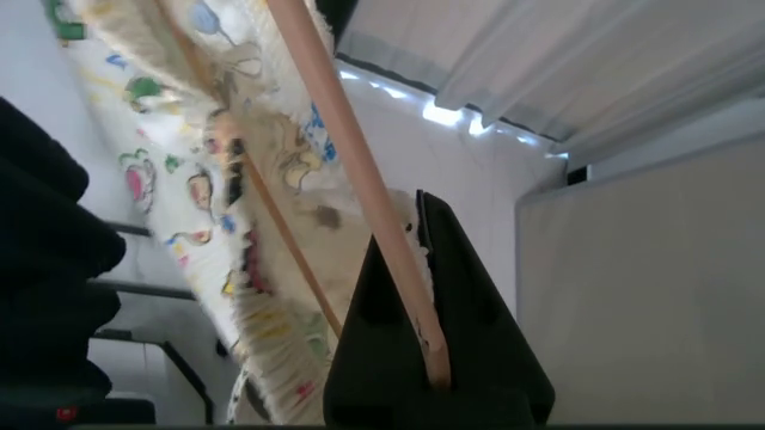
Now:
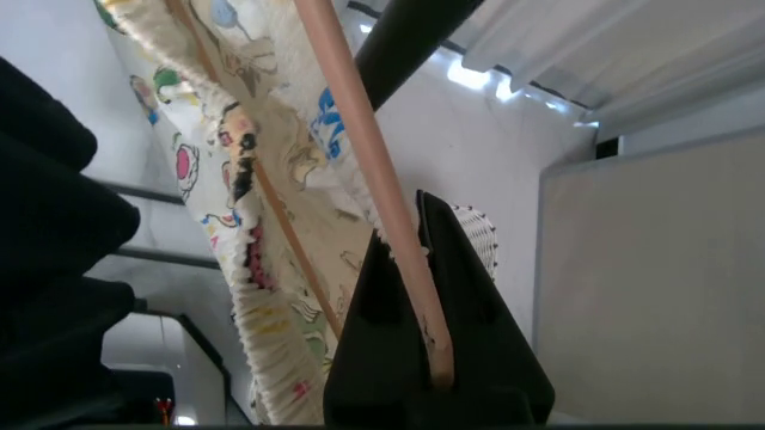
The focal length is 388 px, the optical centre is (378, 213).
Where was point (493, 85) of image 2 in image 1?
[465, 122]
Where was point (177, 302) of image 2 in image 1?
[161, 332]
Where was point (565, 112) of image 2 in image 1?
[536, 145]
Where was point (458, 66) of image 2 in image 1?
[432, 105]
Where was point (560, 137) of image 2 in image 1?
[531, 169]
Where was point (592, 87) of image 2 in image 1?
[558, 121]
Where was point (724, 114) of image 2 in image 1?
[675, 139]
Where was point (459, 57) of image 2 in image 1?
[432, 98]
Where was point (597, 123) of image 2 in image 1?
[566, 154]
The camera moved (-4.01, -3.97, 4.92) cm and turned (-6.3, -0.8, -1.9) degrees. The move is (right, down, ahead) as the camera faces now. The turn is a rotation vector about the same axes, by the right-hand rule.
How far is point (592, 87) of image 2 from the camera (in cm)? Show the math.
Same point in image 1: (558, 121)
Lens distortion: small
Without the rotation = (558, 121) rotated by (6.3, 0.8, 1.9) degrees = (574, 80)
Parallax in x = 574 - 592 = -18 px
Pixels from centre = 574 - 378 = 196 px
Depth = (focal length * move right - pixels from centre * move ahead) / parallax = (388 * (-4.01) - 196 * 4.92) / (-18) = (-1555.88 - 964.32) / (-18) = -2520.2 / (-18) = 140.0 cm
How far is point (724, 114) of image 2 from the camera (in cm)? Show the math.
Same point in image 1: (675, 139)
Lens distortion: too large to triangulate
Depth: about 102.0 cm
